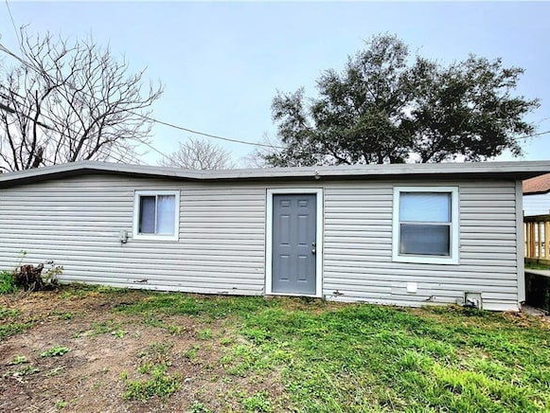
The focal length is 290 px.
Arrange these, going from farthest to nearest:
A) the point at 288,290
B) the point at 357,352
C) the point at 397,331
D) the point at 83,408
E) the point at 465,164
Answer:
the point at 288,290, the point at 465,164, the point at 397,331, the point at 357,352, the point at 83,408

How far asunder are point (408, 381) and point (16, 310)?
18.2ft

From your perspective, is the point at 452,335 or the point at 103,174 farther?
the point at 103,174

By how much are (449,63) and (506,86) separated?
2.72m

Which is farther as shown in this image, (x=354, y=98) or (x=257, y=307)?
(x=354, y=98)

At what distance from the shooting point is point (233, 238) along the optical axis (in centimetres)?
564

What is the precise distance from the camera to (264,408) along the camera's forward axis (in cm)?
217

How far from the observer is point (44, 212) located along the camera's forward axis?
258 inches

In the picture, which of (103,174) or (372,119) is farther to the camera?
(372,119)

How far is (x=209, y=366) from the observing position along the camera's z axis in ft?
9.27

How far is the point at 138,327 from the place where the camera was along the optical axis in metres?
3.91

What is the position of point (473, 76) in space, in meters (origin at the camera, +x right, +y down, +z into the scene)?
(9.10, -5.95, 13.04)

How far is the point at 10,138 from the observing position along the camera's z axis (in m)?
13.6

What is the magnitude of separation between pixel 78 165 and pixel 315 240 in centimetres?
487

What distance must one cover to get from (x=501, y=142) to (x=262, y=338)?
15291mm

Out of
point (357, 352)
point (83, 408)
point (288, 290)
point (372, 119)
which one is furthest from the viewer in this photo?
point (372, 119)

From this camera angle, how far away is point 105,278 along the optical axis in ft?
20.3

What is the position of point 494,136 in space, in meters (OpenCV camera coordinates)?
(10.21, -3.23, 13.21)

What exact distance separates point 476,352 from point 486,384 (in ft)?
2.42

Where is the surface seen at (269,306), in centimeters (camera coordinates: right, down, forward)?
(-9, 162, 476)

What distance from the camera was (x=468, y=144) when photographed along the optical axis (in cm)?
1376

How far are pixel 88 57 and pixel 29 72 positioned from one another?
2.42m

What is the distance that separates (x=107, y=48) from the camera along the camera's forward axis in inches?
522
